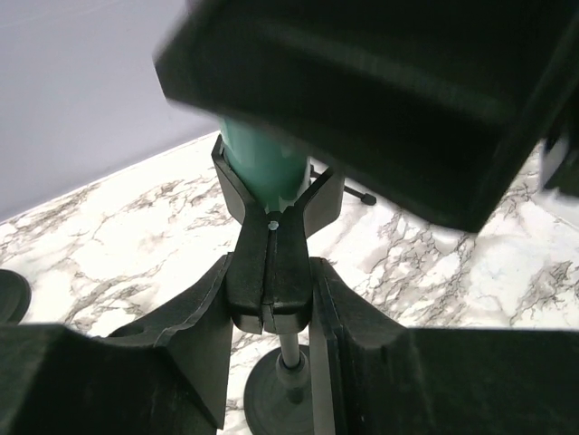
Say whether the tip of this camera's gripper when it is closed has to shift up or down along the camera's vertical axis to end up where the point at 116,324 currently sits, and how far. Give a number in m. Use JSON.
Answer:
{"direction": "down", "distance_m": 0.106}

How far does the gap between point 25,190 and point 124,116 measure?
18.5cm

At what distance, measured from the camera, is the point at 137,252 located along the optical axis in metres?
0.489

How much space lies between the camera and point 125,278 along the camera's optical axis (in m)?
0.465

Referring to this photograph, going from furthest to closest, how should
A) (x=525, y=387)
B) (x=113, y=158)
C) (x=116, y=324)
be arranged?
(x=113, y=158)
(x=116, y=324)
(x=525, y=387)

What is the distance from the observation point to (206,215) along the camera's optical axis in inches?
20.63

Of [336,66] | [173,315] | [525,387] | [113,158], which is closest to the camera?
[525,387]

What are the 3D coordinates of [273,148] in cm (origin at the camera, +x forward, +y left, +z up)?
(11.9, 0.6, 2.5)

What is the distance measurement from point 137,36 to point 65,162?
8.59 inches

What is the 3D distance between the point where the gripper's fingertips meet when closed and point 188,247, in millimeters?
369

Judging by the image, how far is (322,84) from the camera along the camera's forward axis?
0.066 metres

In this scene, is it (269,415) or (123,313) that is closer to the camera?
(269,415)

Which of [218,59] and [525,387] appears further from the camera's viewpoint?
[218,59]

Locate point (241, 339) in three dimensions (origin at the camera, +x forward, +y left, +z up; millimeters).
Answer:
(414, 59, -137)

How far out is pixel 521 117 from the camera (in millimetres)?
44

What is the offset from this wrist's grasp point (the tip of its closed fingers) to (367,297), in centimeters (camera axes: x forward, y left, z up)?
(29.1, -10.1, -7.5)

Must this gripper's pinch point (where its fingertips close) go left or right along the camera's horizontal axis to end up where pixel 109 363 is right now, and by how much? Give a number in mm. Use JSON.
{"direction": "left", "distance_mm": 16}

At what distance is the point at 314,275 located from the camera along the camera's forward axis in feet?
0.397

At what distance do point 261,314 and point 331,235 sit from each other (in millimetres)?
389

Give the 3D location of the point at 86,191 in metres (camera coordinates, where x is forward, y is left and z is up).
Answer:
(0.560, 0.327, 0.048)

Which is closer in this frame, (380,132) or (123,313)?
(380,132)

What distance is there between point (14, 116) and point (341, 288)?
0.538 m

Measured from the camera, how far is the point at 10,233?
0.515 m

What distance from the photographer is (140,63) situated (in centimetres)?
49.7

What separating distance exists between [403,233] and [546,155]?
0.448 m

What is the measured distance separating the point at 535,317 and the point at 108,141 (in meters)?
0.637

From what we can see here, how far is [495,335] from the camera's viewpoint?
34mm
